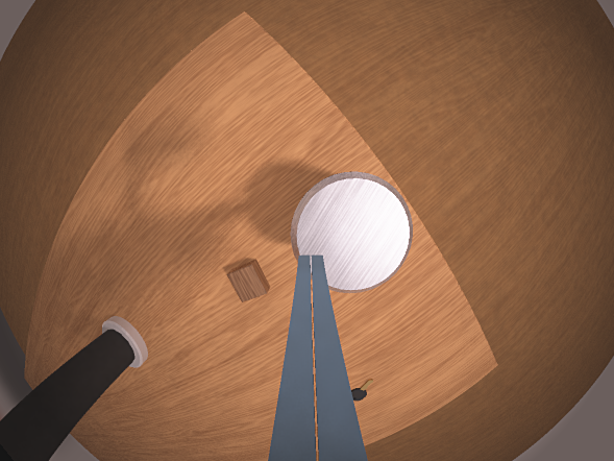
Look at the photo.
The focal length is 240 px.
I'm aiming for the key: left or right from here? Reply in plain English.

Pretty sure it's right.

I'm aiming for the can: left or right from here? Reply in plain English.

Pretty sure it's right.

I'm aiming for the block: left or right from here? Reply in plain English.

Pretty sure it's left.

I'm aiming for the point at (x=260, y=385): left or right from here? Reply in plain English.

Pretty sure it's left.

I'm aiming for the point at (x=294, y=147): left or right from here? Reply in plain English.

Pretty sure it's left.

